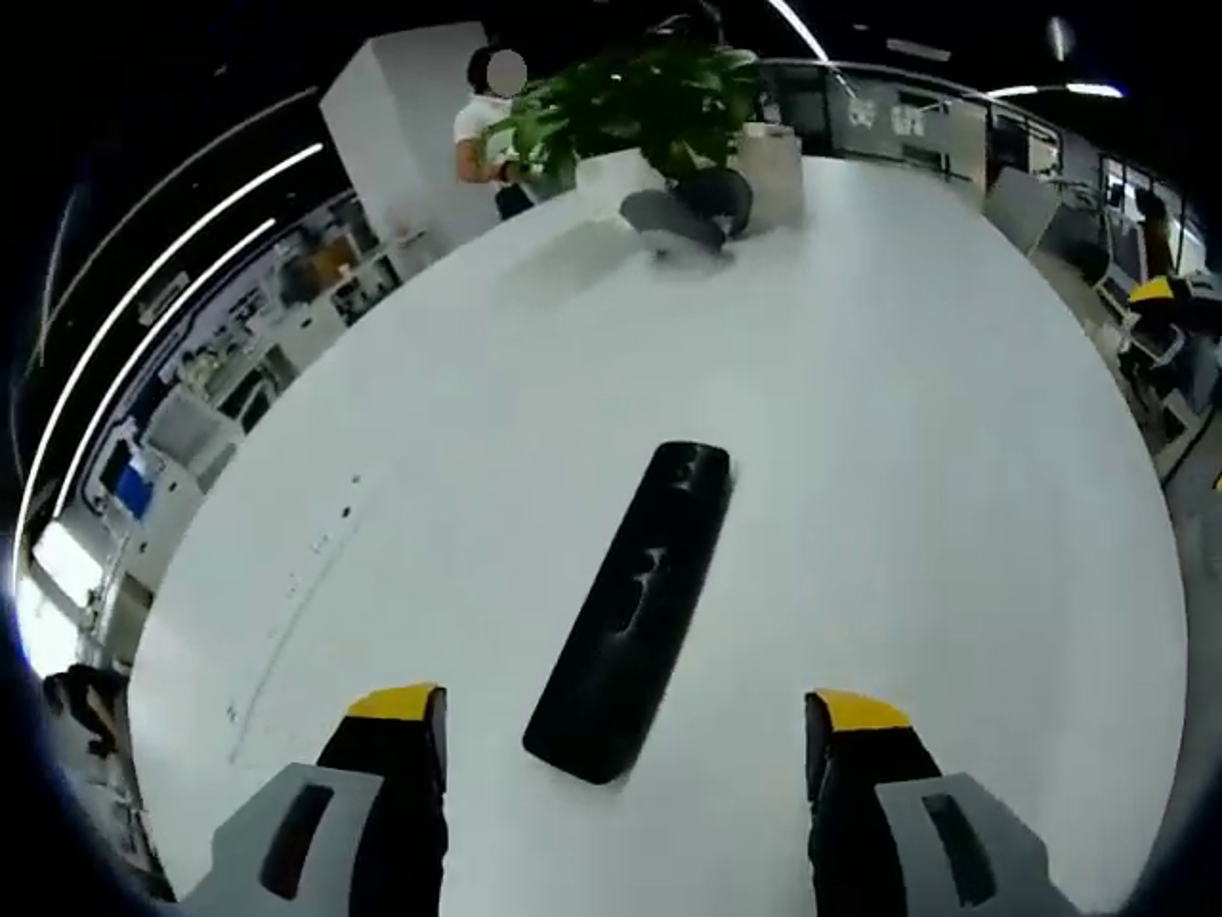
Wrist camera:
The white table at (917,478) sits 17 centimeters from the camera.
The physical width of the black remote control comes out to 4 centimeters.
